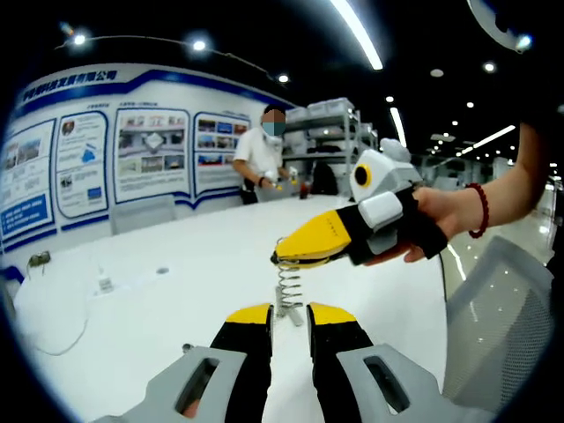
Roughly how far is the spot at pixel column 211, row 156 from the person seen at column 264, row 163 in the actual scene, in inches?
45.0in.
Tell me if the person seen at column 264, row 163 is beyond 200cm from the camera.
Nope.
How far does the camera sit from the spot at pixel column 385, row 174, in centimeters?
16.5cm.
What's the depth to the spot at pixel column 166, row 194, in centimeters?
184.1cm.
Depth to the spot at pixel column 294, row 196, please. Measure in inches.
70.9in.
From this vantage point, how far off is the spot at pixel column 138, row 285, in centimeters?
31.8cm.
